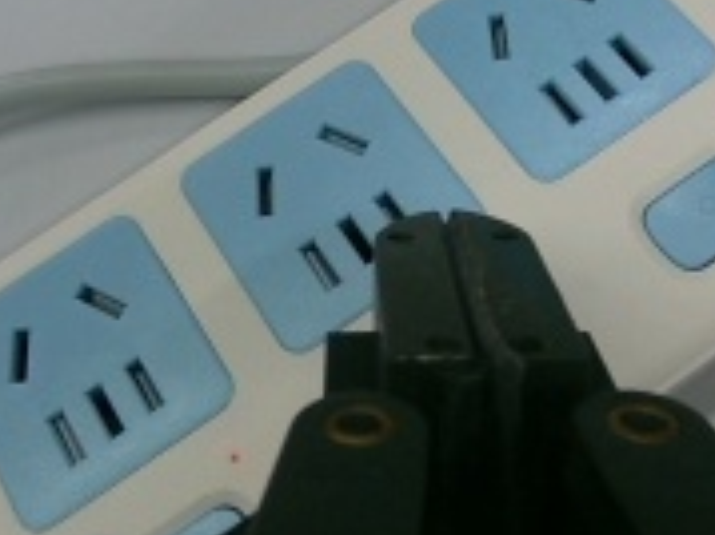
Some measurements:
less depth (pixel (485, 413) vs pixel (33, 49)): pixel (485, 413)
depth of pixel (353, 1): 7 inches
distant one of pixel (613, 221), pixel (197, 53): pixel (197, 53)
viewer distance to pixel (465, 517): 3 inches
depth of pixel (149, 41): 7 inches
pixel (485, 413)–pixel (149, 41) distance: 5 inches
